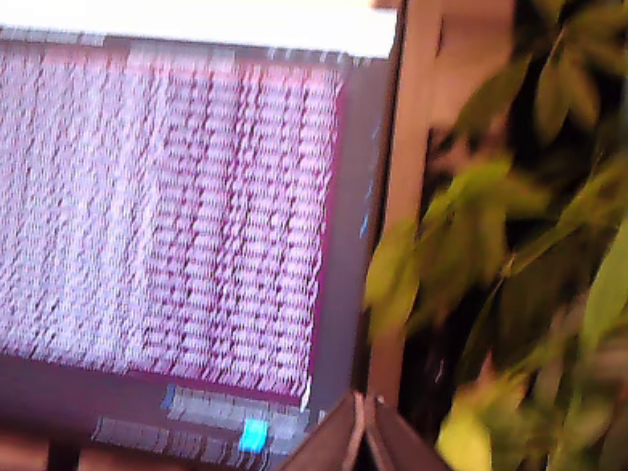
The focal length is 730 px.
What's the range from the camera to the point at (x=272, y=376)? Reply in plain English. The distance between the lens and the point at (x=272, y=376) is 49.1 cm.
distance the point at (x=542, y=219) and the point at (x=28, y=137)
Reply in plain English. The straight-line distance between the point at (x=542, y=219) and the point at (x=28, y=137) is 39.6 cm.
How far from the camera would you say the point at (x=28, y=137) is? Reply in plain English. The point at (x=28, y=137) sits 54.0 cm from the camera.
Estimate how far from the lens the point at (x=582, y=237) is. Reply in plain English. Looking through the camera, the point at (x=582, y=237) is about 57.6 cm away.
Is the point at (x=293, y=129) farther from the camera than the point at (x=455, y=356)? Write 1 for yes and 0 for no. 0
